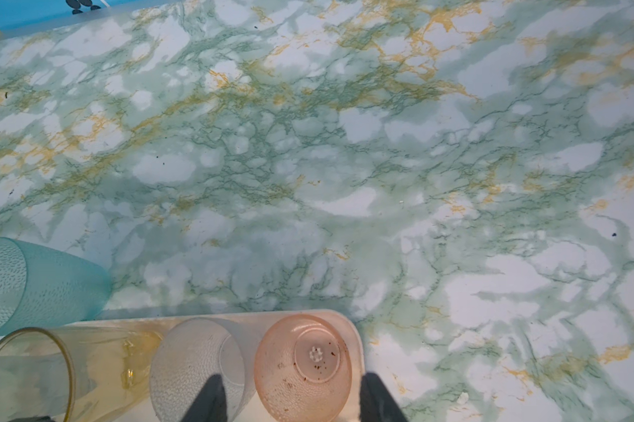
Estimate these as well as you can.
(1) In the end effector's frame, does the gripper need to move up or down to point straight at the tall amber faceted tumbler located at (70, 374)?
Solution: Down
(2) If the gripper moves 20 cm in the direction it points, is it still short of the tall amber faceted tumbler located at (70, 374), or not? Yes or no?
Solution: No
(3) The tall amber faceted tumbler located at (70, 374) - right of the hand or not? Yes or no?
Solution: No
